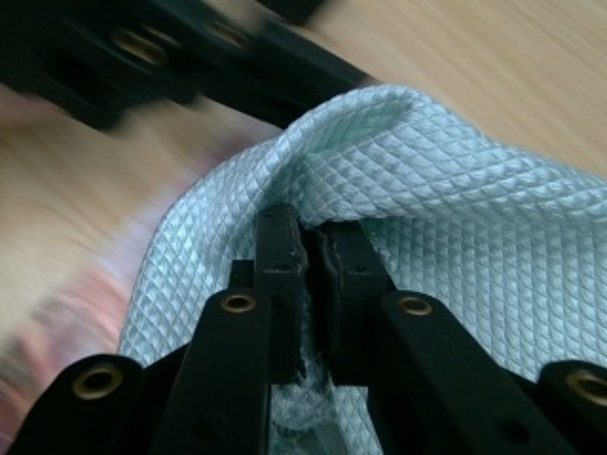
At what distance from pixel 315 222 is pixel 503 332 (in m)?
0.053

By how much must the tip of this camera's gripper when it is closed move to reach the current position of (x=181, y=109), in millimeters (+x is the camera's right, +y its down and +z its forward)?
(-40, -48, 23)

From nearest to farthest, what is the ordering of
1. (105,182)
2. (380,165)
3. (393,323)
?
1. (393,323)
2. (380,165)
3. (105,182)

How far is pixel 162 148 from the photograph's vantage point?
0.429 ft

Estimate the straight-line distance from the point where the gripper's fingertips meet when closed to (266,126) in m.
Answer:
0.049

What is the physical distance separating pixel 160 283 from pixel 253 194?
29 mm

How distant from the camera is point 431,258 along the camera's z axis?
10.5 cm

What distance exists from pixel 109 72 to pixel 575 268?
113 millimetres

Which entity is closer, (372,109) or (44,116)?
(372,109)

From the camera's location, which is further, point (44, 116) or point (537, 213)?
point (44, 116)

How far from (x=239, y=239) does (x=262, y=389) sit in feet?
0.152

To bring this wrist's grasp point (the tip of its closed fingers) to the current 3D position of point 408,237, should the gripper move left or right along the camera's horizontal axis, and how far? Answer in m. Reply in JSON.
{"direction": "right", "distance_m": 0.027}

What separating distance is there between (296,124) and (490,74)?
94 mm

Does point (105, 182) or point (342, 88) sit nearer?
point (342, 88)

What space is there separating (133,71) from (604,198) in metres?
0.104

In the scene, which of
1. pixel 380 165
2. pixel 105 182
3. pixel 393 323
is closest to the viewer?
pixel 393 323

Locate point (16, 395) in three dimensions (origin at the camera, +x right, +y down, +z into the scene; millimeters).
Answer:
(-78, 46, 105)

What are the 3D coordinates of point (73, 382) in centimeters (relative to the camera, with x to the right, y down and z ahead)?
(-3.3, 2.2, 5.5)

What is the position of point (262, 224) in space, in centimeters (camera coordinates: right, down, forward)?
(-0.9, -0.1, 9.1)

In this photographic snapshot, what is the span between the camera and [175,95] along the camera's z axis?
9.2 cm

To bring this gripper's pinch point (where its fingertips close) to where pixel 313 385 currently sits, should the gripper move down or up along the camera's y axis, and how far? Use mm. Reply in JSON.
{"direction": "down", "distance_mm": 25}

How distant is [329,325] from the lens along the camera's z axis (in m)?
0.084

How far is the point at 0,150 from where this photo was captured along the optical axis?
125 millimetres

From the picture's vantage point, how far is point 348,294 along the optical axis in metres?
0.078

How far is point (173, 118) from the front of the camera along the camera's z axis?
134 mm

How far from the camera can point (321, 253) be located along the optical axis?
3.54 inches

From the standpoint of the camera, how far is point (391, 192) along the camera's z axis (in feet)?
0.300
